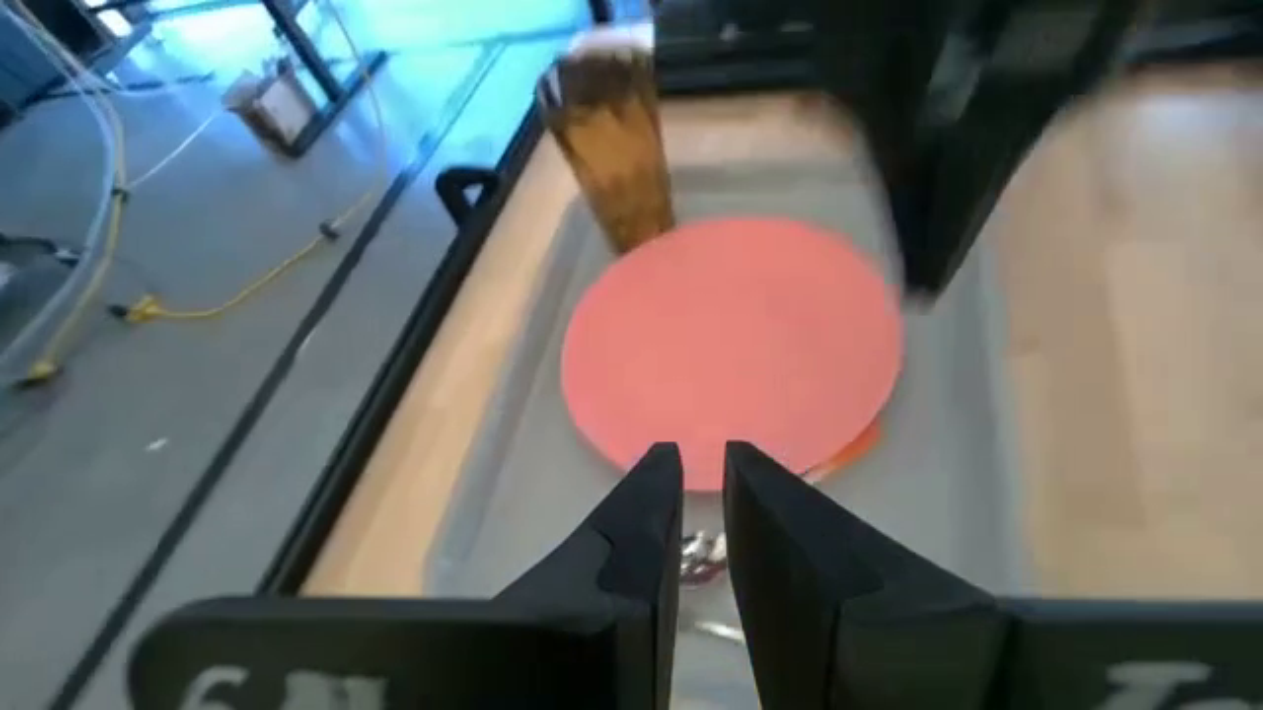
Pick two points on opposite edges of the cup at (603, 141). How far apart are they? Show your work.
Actual size ≈ 7.9 cm
Endpoints: (558, 147), (662, 134)
Apparent size = sqrt((662 - 558)^2 + (147 - 134)^2) = 105 px
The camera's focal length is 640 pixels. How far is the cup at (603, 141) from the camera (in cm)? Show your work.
Distance = focal length * actual size / apparent size = 640 * 7.9 / 105 = 48.2 cm
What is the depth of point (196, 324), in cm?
221.1
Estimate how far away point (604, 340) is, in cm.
50.7
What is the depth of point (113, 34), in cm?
378.0
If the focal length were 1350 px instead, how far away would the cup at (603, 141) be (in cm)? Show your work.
Distance = focal length * actual size / apparent size = 1350 * 7.9 / 105 = 101.6 cm
